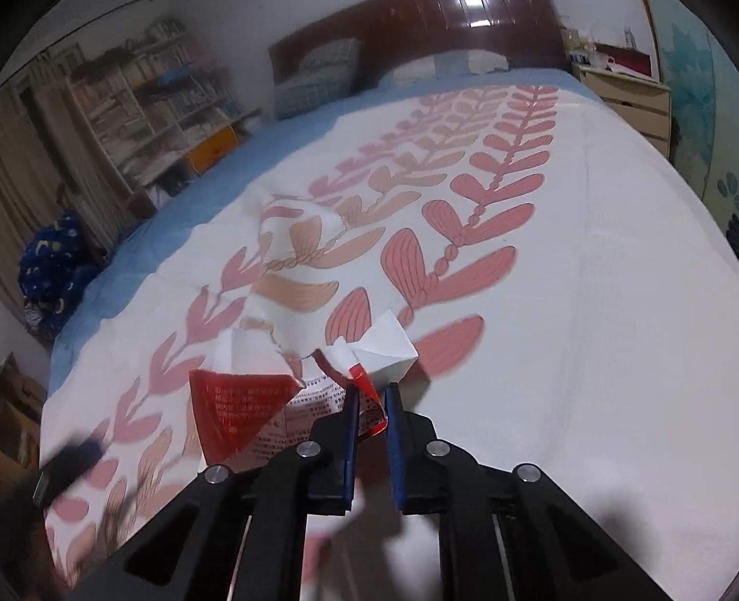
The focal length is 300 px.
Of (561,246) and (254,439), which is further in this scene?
(561,246)

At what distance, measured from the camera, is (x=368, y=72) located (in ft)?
4.425

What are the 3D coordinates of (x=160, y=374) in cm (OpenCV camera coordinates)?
(-20.4, 6.9, 23.1)

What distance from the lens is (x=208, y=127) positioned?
1854 mm

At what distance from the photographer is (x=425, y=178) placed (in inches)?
12.47

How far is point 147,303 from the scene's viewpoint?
14.36 inches

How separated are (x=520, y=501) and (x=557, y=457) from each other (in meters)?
0.051

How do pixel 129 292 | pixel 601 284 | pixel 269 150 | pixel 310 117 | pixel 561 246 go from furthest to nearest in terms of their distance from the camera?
pixel 310 117
pixel 269 150
pixel 129 292
pixel 561 246
pixel 601 284

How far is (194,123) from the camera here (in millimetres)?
1733

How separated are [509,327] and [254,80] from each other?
262.4 cm

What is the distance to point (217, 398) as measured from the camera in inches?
3.91

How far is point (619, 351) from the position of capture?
10.3cm

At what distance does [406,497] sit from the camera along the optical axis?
0.203 ft

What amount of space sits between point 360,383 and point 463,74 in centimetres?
139.6

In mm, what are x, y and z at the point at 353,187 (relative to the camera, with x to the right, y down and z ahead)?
(-20, -142, 357)

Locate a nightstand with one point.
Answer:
(631, 99)

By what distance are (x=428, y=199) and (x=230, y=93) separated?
2.686 metres
